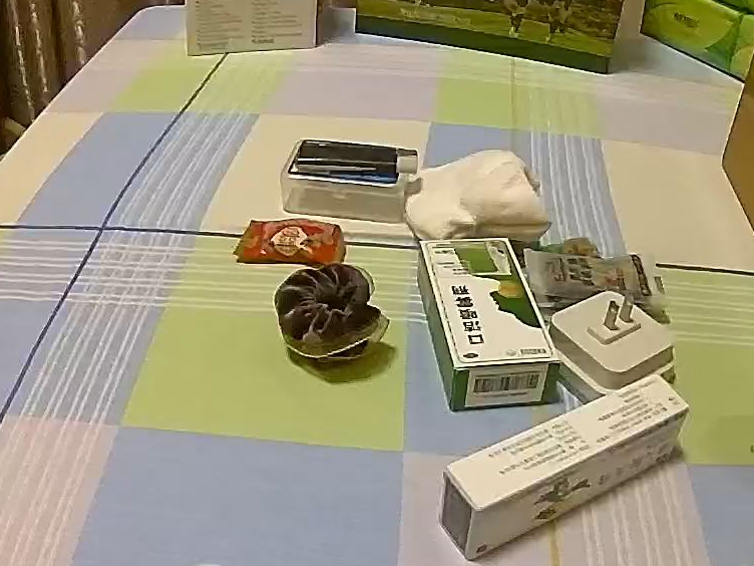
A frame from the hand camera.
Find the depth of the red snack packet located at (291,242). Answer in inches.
17.7 in

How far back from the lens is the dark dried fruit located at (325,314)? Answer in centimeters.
37.6 cm

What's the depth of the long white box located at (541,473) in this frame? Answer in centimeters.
31.4 cm

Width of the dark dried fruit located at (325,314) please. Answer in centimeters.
5.2 cm

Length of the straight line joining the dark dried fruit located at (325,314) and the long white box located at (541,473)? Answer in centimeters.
14.2 cm

